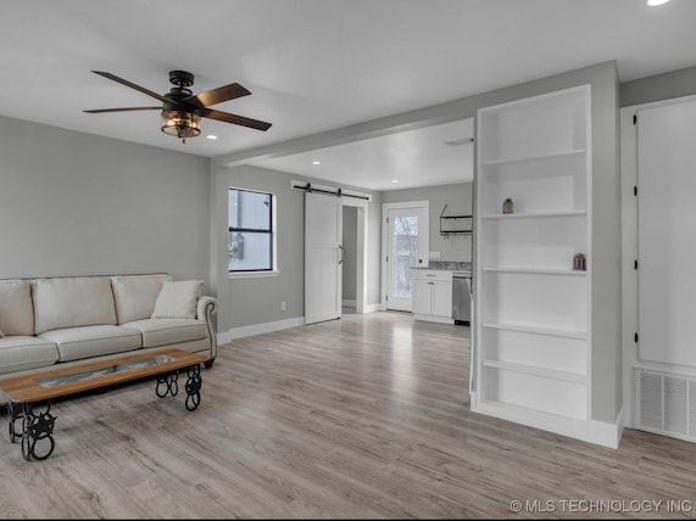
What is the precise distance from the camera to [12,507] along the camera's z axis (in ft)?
6.32

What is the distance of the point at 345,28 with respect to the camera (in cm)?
231

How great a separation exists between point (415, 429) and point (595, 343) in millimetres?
1330

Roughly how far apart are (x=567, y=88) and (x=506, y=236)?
3.66 ft

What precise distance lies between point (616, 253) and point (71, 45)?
12.1 ft

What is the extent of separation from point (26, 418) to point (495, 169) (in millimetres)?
3620

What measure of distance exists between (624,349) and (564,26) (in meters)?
2.21

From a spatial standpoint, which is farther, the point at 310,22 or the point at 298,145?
the point at 298,145

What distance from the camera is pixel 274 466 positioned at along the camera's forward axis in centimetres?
231

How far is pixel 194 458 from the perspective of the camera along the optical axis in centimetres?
239

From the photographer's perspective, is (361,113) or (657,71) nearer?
(657,71)

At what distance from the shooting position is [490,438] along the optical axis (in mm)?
2710

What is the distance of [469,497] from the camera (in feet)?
6.74

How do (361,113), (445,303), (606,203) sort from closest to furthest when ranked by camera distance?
(606,203) < (361,113) < (445,303)

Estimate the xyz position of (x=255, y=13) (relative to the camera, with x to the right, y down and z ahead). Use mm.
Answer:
(-494, -1314, 2154)

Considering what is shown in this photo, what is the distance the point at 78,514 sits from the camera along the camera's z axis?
73.8 inches

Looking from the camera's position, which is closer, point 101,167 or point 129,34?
point 129,34

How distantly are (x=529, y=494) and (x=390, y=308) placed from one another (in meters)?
6.40

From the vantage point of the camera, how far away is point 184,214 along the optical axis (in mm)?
5187

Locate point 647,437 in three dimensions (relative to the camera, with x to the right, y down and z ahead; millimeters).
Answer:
(2027, 1200, 2785)

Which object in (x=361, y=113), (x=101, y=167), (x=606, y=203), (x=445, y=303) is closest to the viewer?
(x=606, y=203)

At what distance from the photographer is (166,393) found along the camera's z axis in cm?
345

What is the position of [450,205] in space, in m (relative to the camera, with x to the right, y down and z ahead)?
(1.88, -1.02, 7.52)
